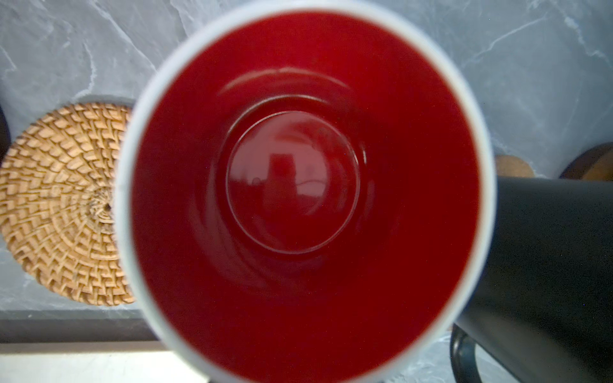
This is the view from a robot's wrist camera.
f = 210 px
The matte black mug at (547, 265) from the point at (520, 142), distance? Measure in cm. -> About 12.2 centimetres.
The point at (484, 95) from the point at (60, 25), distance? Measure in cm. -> About 25.1 centimetres.
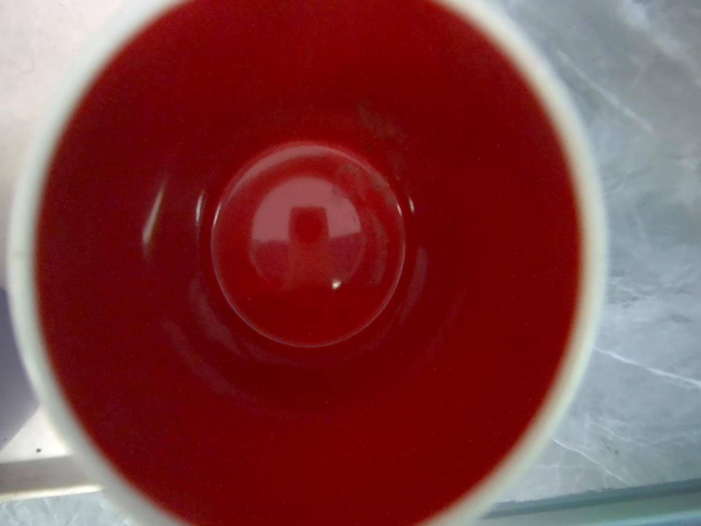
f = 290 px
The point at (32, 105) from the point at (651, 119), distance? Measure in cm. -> About 25.6 centimetres.
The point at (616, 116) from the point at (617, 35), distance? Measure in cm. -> About 3.0 centimetres.
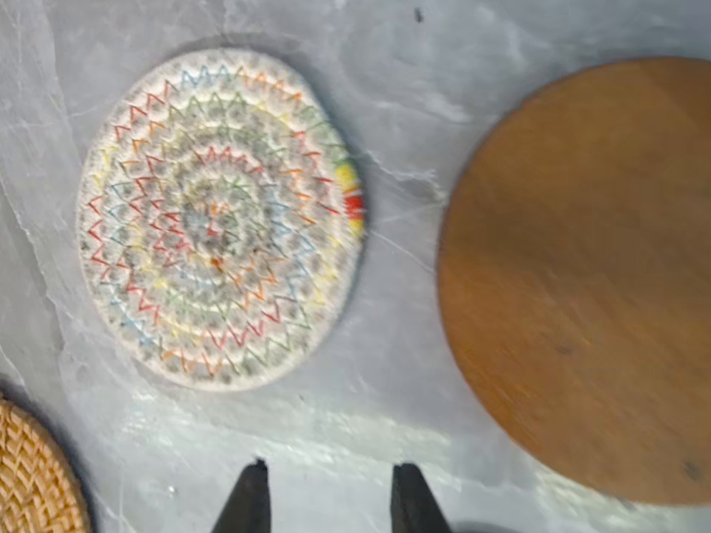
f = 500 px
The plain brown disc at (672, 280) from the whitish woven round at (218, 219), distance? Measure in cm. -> About 13.7 centimetres.
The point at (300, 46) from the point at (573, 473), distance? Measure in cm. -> About 14.5 centimetres.
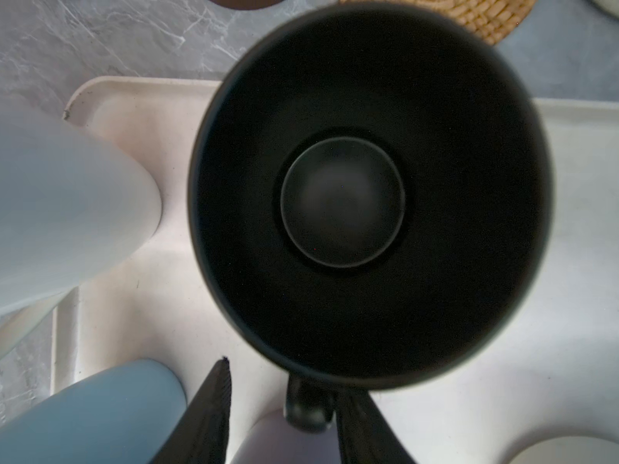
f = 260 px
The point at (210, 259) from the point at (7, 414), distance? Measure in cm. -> About 28.8 centimetres.
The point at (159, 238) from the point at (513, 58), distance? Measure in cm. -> About 22.6 centimetres.
